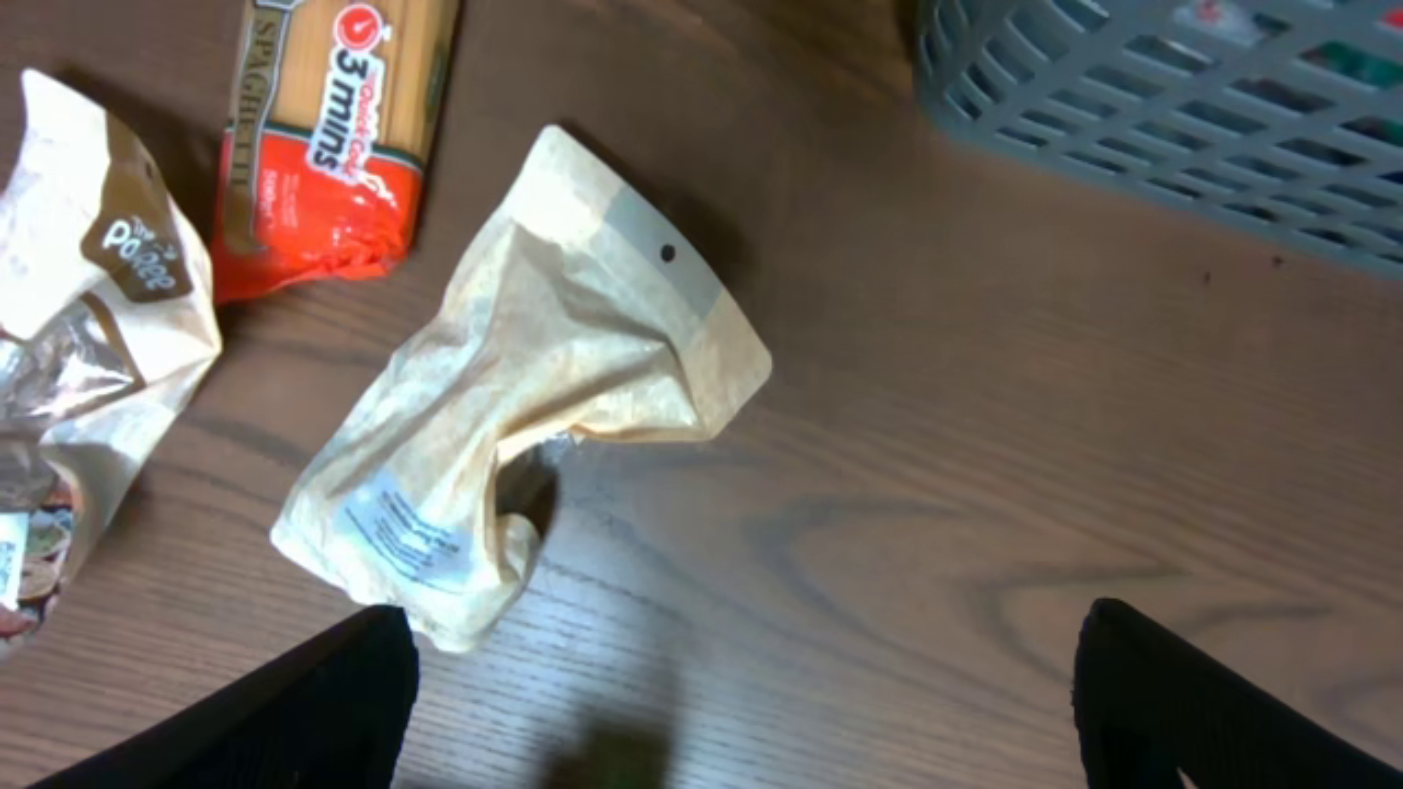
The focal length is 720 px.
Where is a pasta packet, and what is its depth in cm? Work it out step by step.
Location: (343, 62)
Edges: (227, 133), (424, 164)
Size in pixels = √((424 − 227)² + (164 − 133)²) = 199 px
Actual size ≈ 7.7 cm
Depth = focal length × actual size ÷ size in pixels = 720 × 7.7 ÷ 199 = 27.9 cm
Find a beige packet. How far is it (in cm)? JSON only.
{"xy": [586, 342], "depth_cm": 29.1}
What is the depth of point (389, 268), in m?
0.305
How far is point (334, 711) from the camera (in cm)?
7.5
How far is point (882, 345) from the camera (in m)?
0.342
